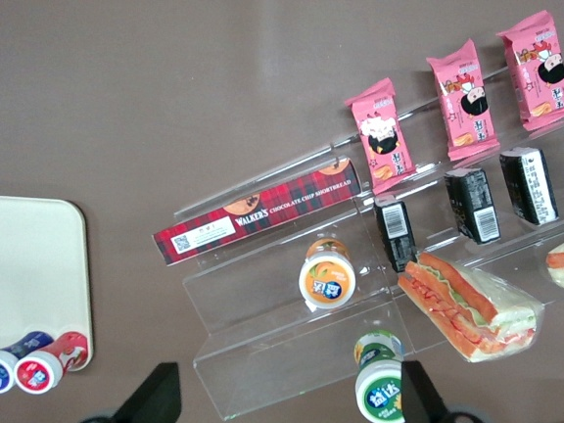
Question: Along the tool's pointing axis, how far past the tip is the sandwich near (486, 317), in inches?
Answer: 5

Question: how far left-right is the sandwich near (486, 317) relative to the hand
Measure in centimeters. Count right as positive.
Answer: 14

